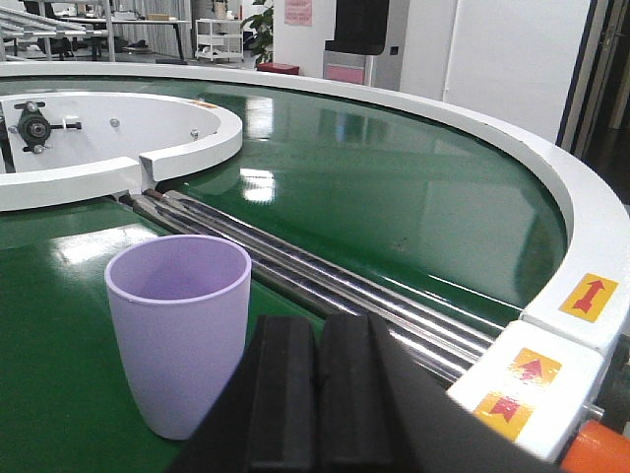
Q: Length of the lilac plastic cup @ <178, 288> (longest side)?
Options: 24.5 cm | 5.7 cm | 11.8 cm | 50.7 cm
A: 11.8 cm
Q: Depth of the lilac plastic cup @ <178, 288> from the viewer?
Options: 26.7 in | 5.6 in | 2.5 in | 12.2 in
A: 12.2 in
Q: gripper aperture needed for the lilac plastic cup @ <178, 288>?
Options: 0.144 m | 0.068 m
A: 0.068 m
